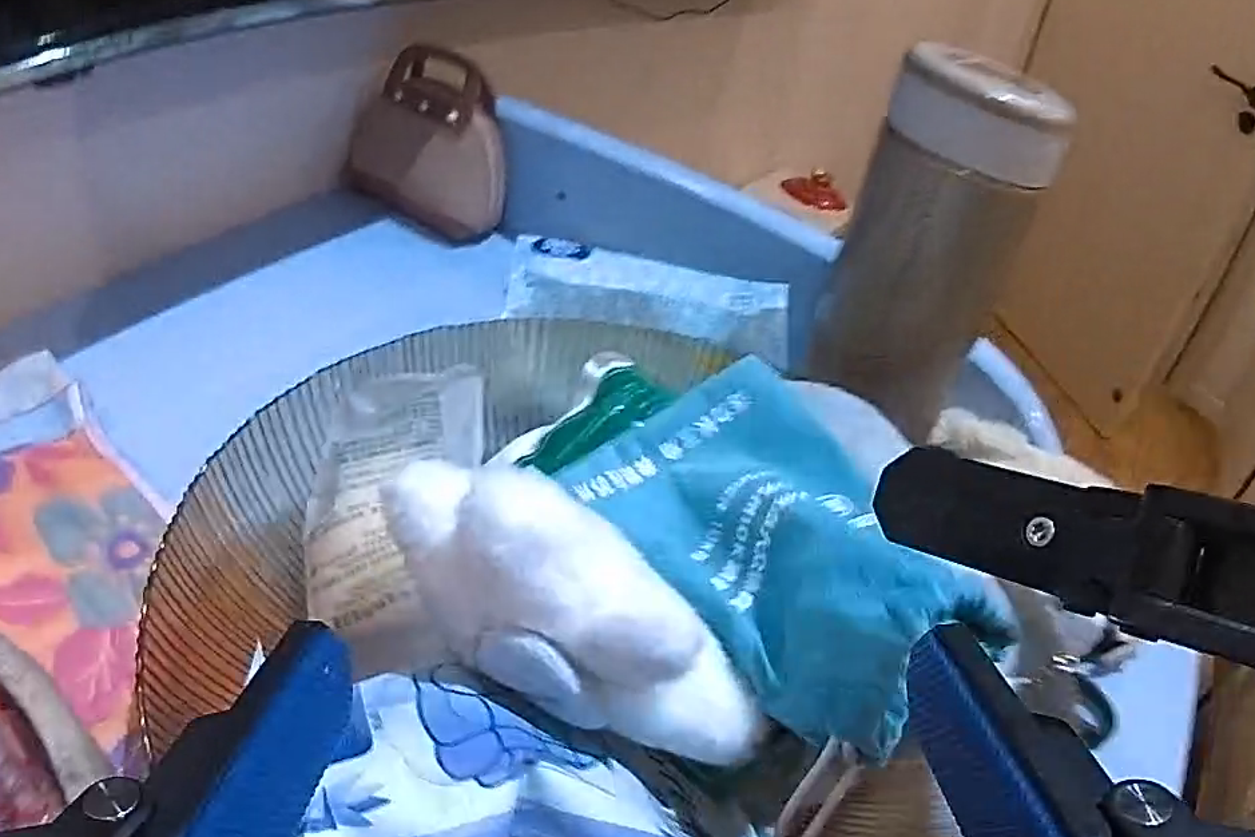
<question>Picture-wise, is the flower-printed tissue pack up or down from the teal cloth pouch?</question>
<answer>down</answer>
<question>Is the floral cloth located at (18, 508) sitting left or right of the teal cloth pouch in the photo?</question>
<answer>left</answer>
<question>In this photo, with respect to the floral cloth located at (18, 508), does the white plush appear left or right?</question>
<answer>right</answer>
